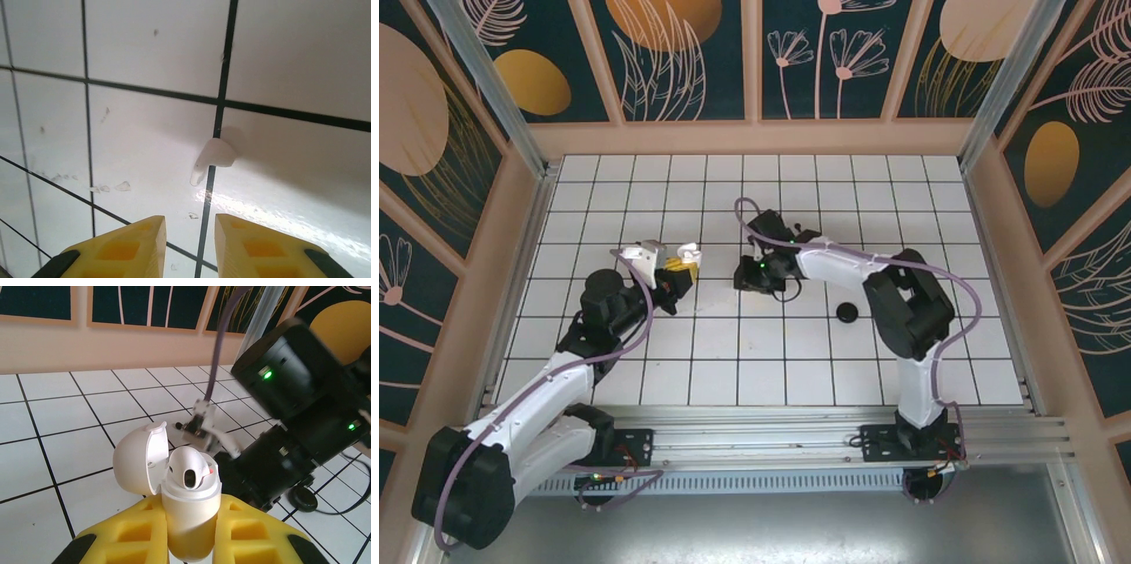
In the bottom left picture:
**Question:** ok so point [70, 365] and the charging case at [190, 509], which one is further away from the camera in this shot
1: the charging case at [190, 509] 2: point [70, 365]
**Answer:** 2

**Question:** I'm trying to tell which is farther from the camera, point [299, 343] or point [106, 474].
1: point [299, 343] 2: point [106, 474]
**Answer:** 2

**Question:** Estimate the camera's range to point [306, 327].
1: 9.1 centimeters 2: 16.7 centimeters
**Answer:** 2

